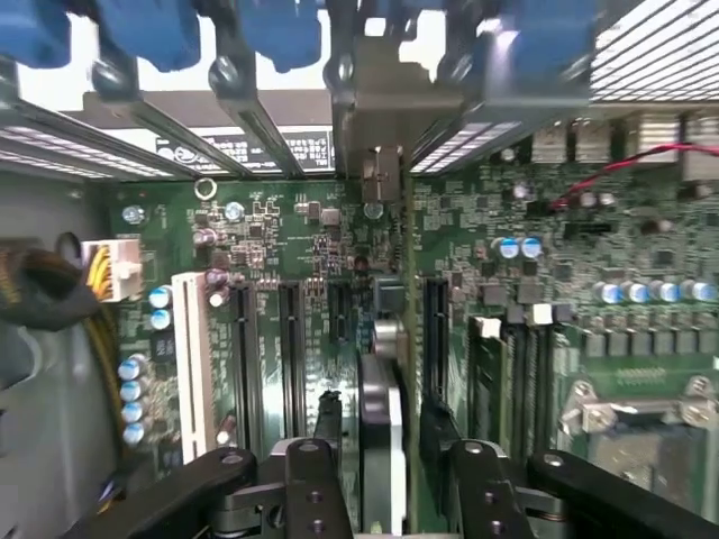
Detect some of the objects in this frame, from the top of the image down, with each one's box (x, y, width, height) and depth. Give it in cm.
1. red cable: [550, 144, 169, 66], 17.4 cm
2. green motherboard: [111, 162, 608, 360], 19.6 cm
3. white power connector: [82, 239, 61, 63], 16.7 cm
4. black cable bundle: [0, 248, 100, 83], 13.3 cm

